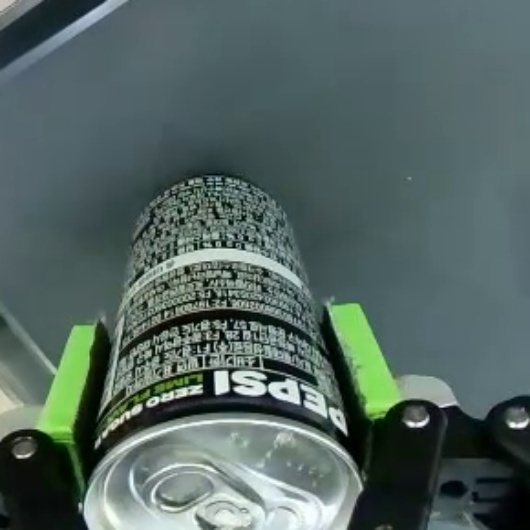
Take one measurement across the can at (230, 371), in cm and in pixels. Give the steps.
True size ~ 4.3 cm
Edge pixels: (108, 371), (333, 371)
Apparent size = 333 - 108 = 225 px
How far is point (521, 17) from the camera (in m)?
0.187
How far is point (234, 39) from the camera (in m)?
0.196
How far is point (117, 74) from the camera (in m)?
0.202
